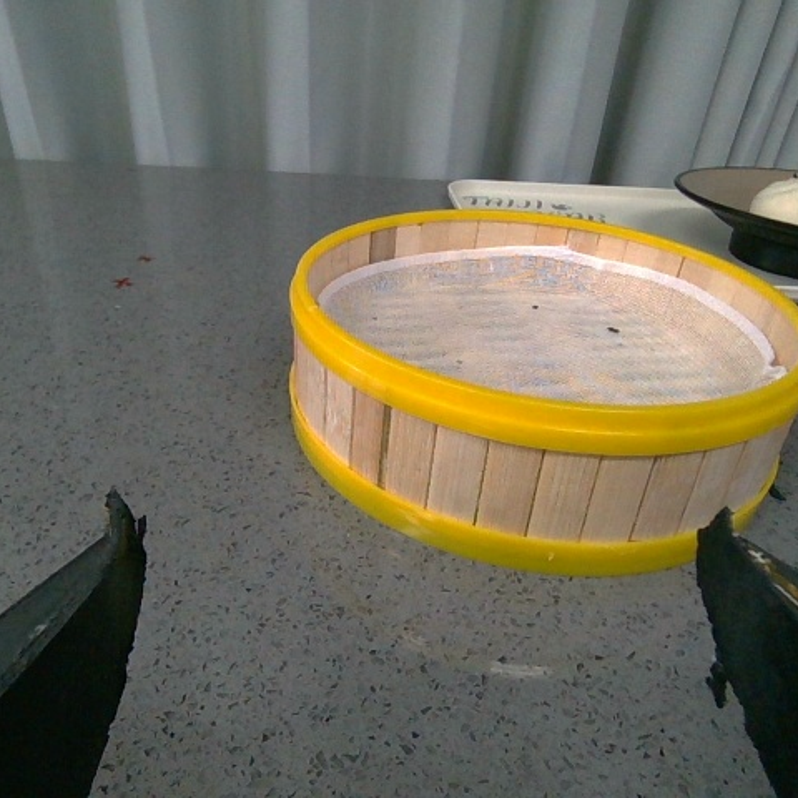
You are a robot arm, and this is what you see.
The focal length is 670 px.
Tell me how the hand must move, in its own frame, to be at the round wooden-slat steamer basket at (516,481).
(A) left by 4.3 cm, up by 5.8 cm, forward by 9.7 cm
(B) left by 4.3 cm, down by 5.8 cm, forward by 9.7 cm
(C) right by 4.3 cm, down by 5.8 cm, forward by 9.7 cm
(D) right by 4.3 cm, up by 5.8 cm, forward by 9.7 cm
C
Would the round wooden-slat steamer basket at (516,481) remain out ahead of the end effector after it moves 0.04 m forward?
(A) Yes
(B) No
A
